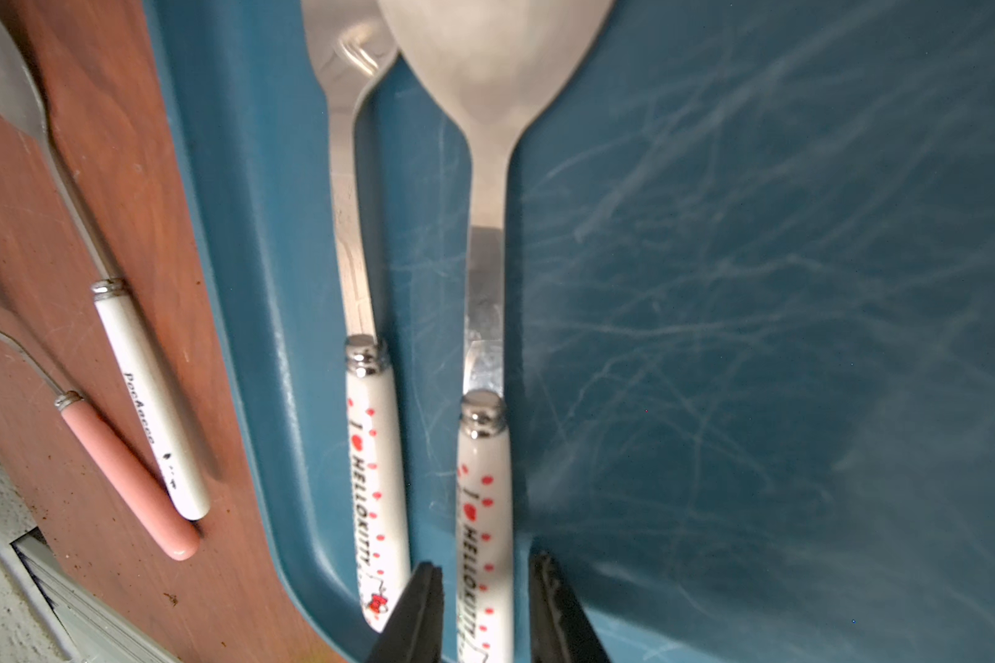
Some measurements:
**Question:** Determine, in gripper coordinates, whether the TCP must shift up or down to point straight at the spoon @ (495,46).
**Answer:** up

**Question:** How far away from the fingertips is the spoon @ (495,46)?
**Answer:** approx. 0.098 m

